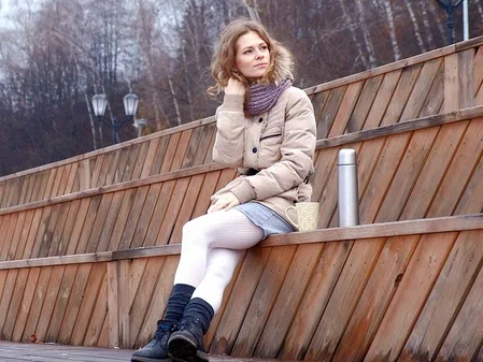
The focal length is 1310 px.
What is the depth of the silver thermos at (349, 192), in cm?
628.1
